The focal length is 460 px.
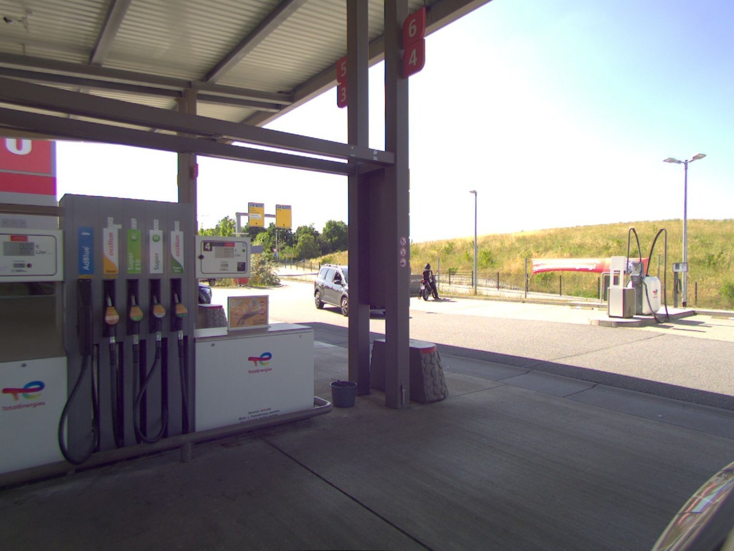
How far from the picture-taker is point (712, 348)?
9.17 m

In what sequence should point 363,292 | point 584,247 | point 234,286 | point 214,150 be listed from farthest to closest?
1. point 584,247
2. point 234,286
3. point 363,292
4. point 214,150

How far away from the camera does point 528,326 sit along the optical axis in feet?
39.7

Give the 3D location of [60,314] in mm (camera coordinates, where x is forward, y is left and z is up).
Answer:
(3290, 2294, -278)

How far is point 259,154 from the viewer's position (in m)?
4.69

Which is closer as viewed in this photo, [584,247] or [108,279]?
[108,279]

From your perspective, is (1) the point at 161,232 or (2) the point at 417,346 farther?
(2) the point at 417,346

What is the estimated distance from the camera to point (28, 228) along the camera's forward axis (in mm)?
3035

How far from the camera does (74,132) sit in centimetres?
363

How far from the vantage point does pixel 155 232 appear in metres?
3.56

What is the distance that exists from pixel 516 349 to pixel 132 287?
23.5ft

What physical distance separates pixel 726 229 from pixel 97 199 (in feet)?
187

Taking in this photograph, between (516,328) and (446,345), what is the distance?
3.34 meters

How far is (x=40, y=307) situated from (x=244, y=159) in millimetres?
2298

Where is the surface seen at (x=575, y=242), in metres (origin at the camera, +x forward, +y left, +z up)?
(48.90, -21.69, 3.30)

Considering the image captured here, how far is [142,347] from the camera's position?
28.2 feet

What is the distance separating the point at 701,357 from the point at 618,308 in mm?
4826

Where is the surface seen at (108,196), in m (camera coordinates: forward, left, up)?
(3.33, 1.95, 0.58)

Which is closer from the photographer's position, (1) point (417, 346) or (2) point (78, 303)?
(2) point (78, 303)

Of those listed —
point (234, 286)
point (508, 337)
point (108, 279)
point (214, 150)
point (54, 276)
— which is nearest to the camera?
point (54, 276)

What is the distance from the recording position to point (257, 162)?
15.7 feet

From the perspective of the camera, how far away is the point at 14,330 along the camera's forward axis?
125 inches

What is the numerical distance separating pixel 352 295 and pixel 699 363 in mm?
6111
